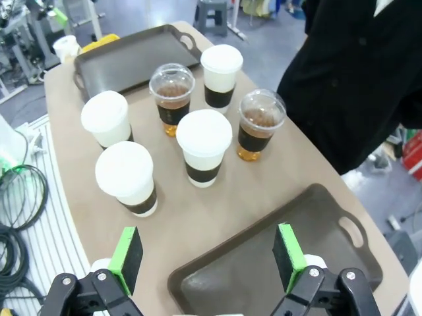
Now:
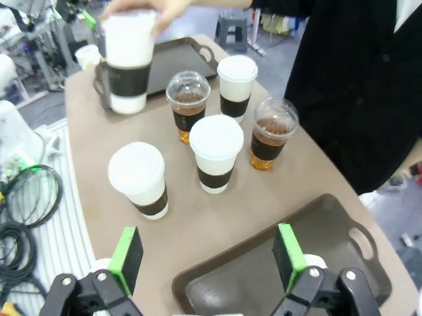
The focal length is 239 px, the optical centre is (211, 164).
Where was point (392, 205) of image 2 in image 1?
[378, 187]
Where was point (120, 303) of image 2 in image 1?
on the gripper
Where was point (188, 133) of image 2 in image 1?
[173, 127]
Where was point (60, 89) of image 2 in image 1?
[39, 82]
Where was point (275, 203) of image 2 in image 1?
[264, 194]
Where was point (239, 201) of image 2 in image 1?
[228, 194]
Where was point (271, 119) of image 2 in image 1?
[258, 112]
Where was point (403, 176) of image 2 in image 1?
[388, 158]
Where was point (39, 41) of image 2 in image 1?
[15, 34]
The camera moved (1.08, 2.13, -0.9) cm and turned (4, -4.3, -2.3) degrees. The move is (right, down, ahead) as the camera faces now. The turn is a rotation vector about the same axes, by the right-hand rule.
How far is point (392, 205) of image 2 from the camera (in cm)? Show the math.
In image 1: (378, 187)
Lens distortion: too large to triangulate
Depth by eye ~ 151.8 cm
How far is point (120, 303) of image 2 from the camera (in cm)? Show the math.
In image 1: it moves with the camera, so can't triangulate
Depth by eye ~ 7.4 cm
